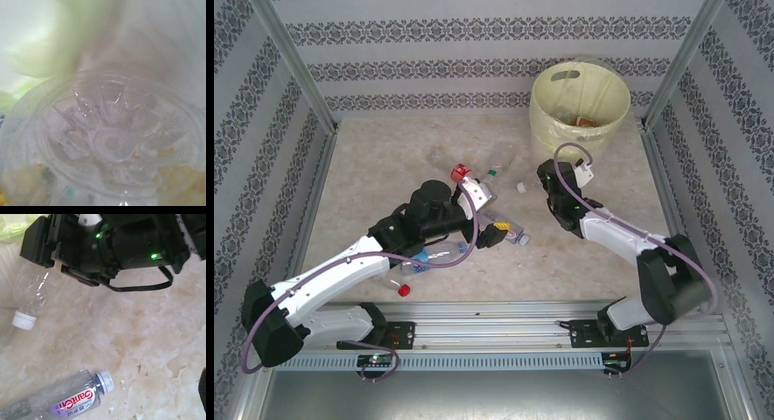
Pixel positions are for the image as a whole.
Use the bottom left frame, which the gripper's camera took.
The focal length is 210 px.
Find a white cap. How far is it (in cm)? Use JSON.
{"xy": [24, 321], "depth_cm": 30.9}
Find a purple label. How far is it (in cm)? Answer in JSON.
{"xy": [60, 404], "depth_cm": 28.0}
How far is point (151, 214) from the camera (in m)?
0.166
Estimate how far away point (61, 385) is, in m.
0.347
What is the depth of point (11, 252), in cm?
34.1
